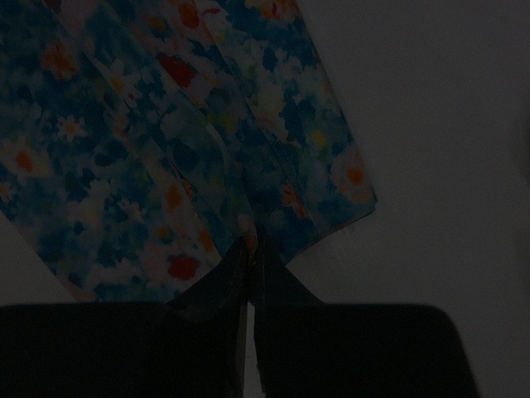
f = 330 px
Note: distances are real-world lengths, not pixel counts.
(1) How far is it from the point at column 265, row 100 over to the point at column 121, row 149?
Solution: About 9.8 cm
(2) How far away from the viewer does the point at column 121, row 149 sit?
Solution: About 21.2 cm
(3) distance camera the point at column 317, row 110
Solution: About 21.2 cm
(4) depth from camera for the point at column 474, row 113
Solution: About 21.6 cm
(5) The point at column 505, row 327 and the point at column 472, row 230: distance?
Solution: About 7.7 cm
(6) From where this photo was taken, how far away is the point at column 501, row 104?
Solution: About 21.5 cm
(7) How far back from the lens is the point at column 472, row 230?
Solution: About 22.5 cm
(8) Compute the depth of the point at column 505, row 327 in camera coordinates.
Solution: About 23.2 cm
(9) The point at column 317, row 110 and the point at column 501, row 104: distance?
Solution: About 12.3 cm
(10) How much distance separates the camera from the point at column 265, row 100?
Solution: About 20.5 cm
